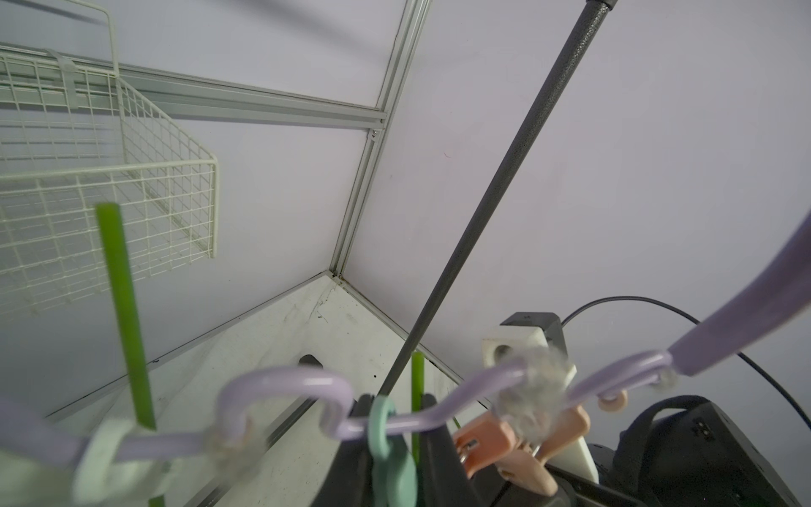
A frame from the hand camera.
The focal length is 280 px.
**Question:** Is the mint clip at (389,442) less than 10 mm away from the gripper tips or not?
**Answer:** nope

